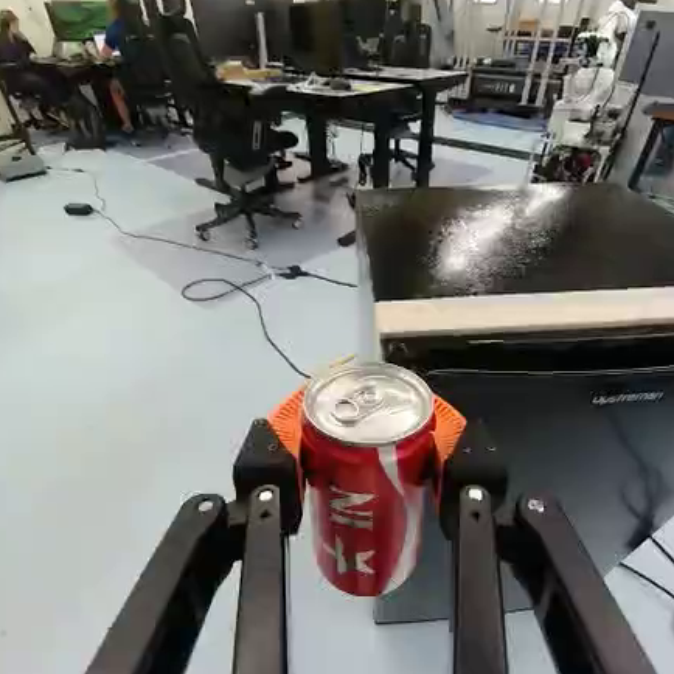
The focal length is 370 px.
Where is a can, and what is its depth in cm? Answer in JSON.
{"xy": [370, 421], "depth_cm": 14.7}
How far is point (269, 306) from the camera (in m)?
1.72
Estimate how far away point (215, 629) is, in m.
0.79
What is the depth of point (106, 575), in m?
0.87
